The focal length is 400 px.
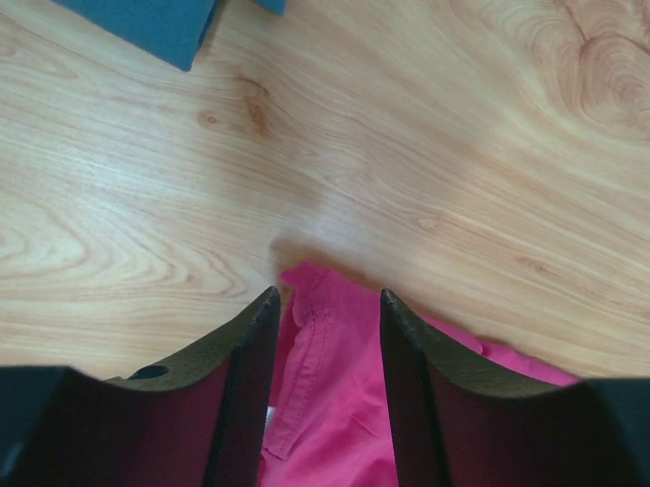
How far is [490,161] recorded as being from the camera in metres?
0.199

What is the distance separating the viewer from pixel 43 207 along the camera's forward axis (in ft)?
0.517

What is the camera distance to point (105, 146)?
15.4 centimetres

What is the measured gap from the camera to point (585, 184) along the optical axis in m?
0.220

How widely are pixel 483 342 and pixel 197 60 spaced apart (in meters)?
0.223

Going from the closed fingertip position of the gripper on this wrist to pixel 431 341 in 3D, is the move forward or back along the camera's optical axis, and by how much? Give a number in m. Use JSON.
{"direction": "back", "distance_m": 0.054}

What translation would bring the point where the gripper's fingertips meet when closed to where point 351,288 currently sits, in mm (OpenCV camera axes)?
(11, 1, 53)

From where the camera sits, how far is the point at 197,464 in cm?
6.3

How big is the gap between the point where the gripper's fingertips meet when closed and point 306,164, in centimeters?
6.4

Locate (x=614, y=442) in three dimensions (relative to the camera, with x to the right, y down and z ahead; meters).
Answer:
(0.022, 0.016, 0.031)

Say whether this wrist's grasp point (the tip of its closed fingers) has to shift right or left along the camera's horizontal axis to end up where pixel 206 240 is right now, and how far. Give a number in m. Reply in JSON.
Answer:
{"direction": "left", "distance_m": 0.056}

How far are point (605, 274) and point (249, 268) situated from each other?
0.227 m

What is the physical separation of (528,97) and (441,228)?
75mm

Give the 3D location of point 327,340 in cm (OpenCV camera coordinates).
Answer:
(-0.2, 4.8, 20.1)

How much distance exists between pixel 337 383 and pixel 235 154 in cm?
12.9

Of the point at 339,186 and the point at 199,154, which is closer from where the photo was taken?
the point at 199,154

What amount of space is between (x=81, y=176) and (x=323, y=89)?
0.103 metres

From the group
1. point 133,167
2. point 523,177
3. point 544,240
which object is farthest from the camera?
point 544,240

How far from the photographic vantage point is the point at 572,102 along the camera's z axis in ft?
0.643

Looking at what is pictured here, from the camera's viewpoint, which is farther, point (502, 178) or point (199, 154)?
point (502, 178)

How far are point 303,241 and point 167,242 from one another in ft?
0.203

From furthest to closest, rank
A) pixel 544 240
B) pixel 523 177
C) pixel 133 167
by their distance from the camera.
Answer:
pixel 544 240
pixel 523 177
pixel 133 167

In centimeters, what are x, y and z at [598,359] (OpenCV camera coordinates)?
(19.8, 8.4, 29.1)

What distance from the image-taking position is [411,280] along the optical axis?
21.8 centimetres

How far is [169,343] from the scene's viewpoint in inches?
7.77

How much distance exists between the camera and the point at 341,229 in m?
0.195

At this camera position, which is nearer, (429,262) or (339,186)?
(339,186)
